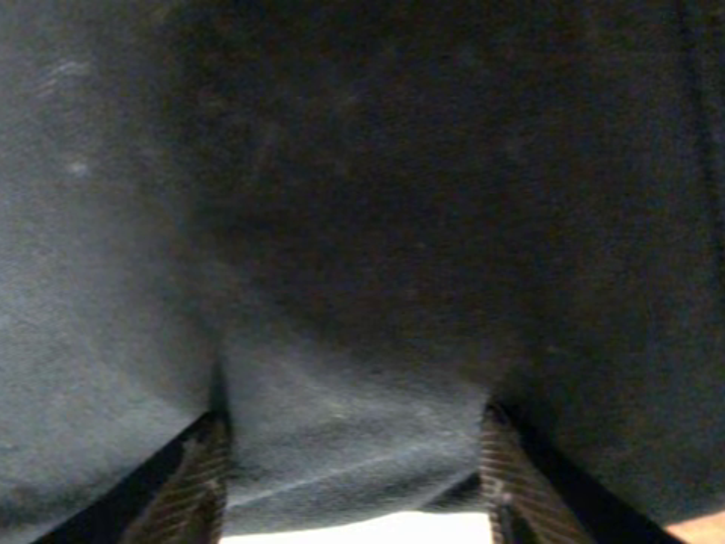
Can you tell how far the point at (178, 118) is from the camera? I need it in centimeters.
~8.3 cm
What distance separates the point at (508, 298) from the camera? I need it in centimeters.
~9.1 cm
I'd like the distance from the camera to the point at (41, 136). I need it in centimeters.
~8.5 cm
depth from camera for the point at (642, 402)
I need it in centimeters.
~9.7 cm
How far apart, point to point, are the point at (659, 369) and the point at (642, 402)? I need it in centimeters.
~0.7 cm
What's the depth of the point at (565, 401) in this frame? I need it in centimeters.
~9.6 cm
